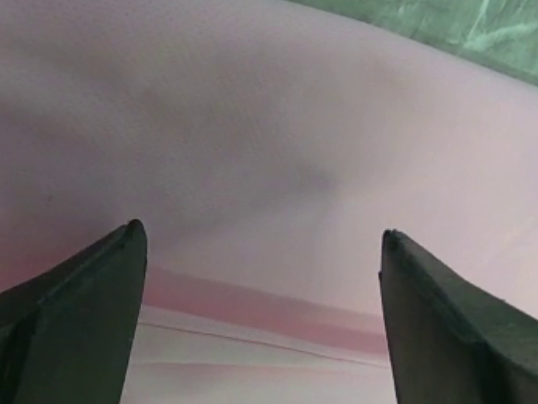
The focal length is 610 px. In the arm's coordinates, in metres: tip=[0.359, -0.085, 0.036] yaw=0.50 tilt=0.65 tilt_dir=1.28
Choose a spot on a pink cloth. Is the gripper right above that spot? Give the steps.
Pink cloth: at (8, 93)
Where the gripper would land: (222, 198)
Gap right in the image ≈ -0.049 m
Gap up in the image ≈ 0.038 m
Image right, in the arm's axes = (cos(yaw), sin(yaw)) = (cos(0.50), sin(0.50)) = (0.878, 0.479)
Image up, in the arm's axes = (-sin(yaw), cos(yaw)) = (-0.479, 0.878)
Move = gap right × image right + gap up × image up = -0.049 × (0.878, 0.479) + 0.038 × (-0.479, 0.878) = (-0.061, 0.010) m
Goal = tip + move = (0.359, -0.085) + (-0.061, 0.010) = (0.298, -0.075) m
Distance to move = √((-0.061)² + 0.010²) = 0.062 m
Lined up (within 0.02 m)? 0.062 ≥ 0.02, so no
